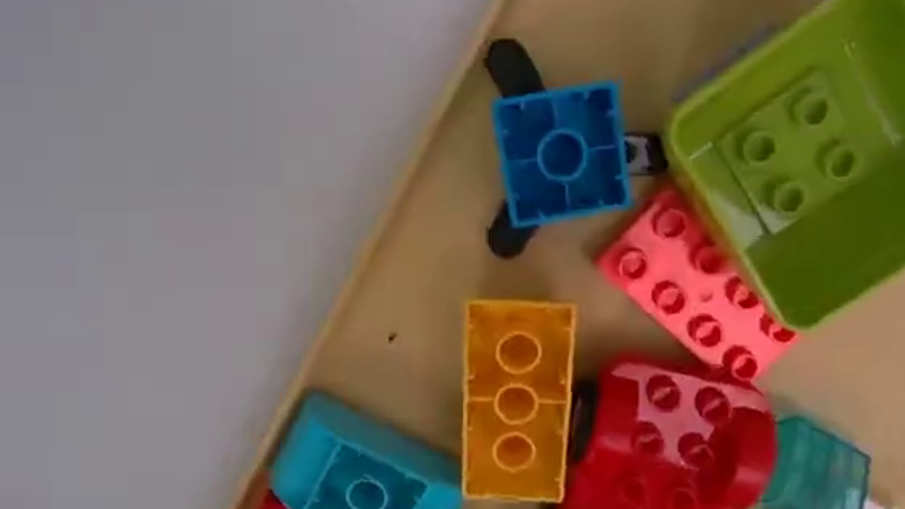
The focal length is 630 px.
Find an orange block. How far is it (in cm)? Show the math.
Location: (518, 400)
Edges: (510, 500), (520, 301)
Size in pixels = sqrt((520 - 510)^2 + (500 - 301)^2) = 199 px
Physical size ≈ 6.4 cm
Distance = focal length * physical size / size in pixels = 630 * 6.4 / 199 = 20.3 cm
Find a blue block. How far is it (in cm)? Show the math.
Location: (563, 154)
Edges: (553, 88), (573, 217)
Size in pixels = sqrt((573 - 553)^2 + (217 - 88)^2) = 131 px
Physical size ≈ 3.3 cm
Distance = focal length * physical size / size in pixels = 630 * 3.3 / 131 = 15.9 cm
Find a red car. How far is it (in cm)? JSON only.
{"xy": [643, 503], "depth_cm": 20.3}
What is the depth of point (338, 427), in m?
0.199
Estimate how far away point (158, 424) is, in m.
0.219
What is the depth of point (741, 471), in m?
0.189
